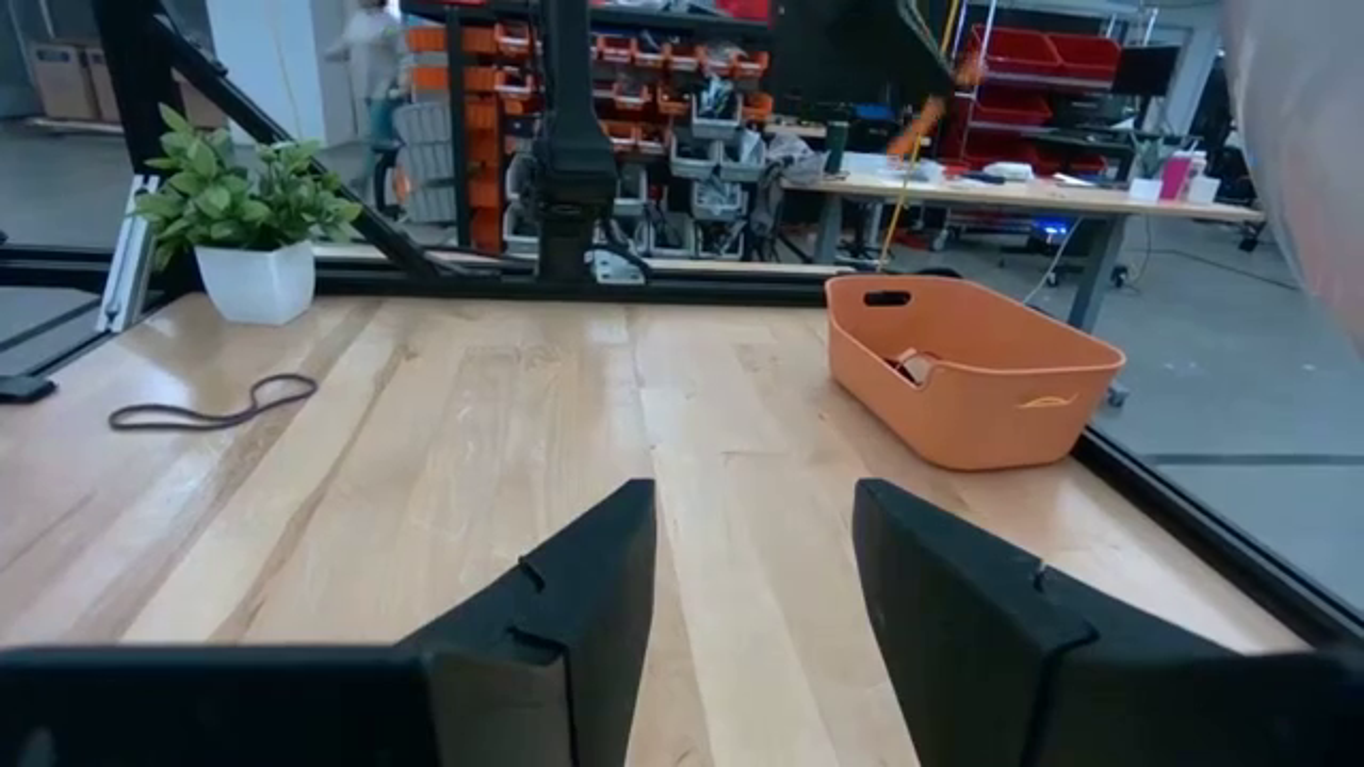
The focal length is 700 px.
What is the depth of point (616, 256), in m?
0.774
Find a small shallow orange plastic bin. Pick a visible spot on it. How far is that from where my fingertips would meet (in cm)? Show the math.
Where the fingertips would meet: pixel (752, 505), depth ~ 10.9 cm
Small shallow orange plastic bin: pixel (987, 352), depth ~ 56.9 cm
Forward = object depth - fingertip depth = 56.9 - 10.9 = 46.0 cm
Right of the fingertips ~ 23.9 cm
Down from the fingertips ~ -4.8 cm
Total distance = sqrt(forward**2 + right**2 + down**2) = sqrt(46.0**2 + 23.9**2 + (-4.8)**2) = 52.1 cm
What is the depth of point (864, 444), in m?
0.479
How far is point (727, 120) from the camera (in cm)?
211.1
